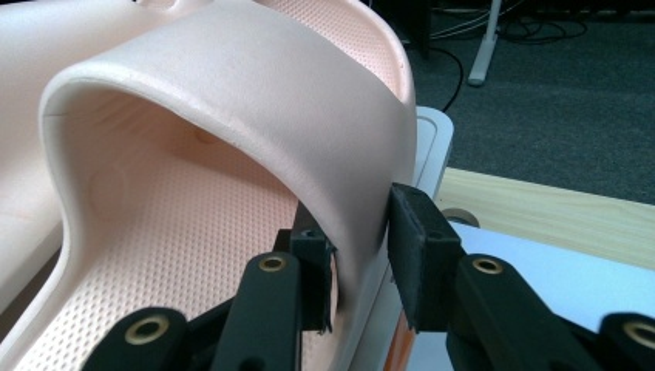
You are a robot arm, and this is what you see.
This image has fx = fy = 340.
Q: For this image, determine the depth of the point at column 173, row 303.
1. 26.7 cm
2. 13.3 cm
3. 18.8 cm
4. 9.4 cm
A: 2
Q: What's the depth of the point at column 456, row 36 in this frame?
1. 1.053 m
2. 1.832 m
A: 2
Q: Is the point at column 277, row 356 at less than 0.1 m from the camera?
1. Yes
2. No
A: 1
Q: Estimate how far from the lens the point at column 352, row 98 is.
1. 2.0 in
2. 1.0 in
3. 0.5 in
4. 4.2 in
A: 4
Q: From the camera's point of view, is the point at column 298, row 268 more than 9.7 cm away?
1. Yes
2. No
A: 2
